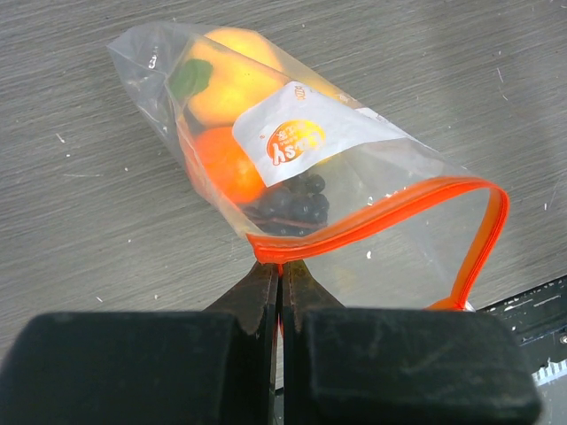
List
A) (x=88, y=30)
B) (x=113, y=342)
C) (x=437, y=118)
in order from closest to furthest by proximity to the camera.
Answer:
(x=113, y=342), (x=88, y=30), (x=437, y=118)

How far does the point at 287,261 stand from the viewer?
0.398 feet

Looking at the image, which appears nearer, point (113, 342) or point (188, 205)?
point (113, 342)

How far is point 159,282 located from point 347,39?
32.5cm

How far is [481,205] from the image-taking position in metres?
0.411

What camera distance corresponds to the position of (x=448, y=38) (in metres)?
0.383

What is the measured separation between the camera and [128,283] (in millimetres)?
359

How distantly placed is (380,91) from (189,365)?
39.3cm

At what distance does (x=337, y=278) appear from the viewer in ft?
1.291

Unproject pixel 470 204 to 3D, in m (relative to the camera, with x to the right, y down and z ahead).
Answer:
(0.221, -0.012, 0.408)

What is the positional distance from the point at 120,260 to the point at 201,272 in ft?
0.270

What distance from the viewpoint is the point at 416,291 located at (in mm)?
411

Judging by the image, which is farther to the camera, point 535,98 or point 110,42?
point 535,98

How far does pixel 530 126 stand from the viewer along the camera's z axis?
41.0 cm

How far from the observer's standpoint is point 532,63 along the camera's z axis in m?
0.402

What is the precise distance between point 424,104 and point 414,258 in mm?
177

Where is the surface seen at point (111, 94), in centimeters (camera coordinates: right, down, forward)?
(-16.9, -11.7, 33.7)
